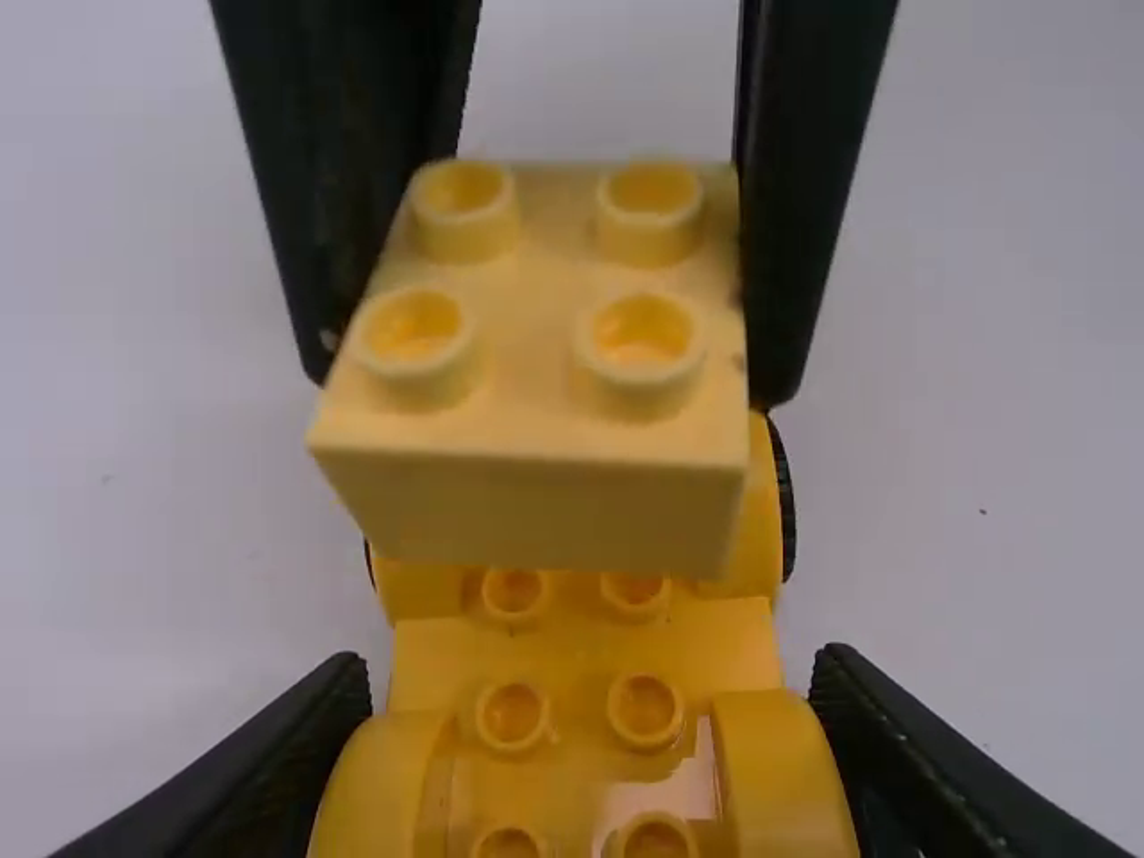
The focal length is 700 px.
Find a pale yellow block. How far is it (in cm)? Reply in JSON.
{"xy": [519, 465], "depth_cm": 4.8}
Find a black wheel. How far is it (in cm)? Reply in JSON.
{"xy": [792, 544], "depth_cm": 9.8}
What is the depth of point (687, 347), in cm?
4.9
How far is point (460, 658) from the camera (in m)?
0.085
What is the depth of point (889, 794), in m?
0.064
